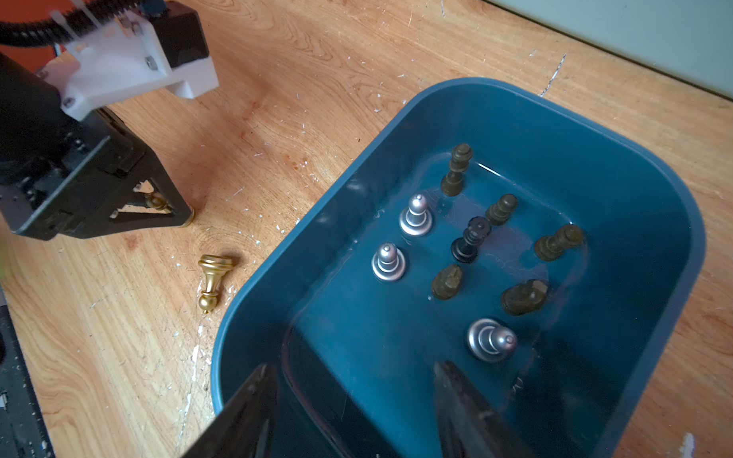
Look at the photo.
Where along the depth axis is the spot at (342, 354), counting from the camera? Maybe 7.5 in.
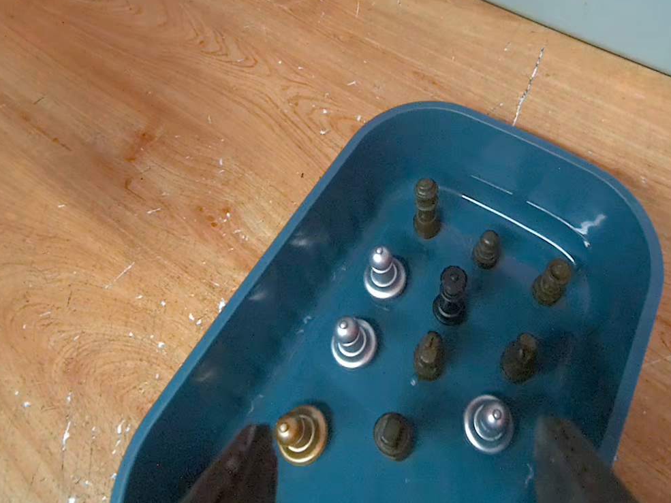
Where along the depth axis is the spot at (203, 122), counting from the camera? Maybe 14.1 in.
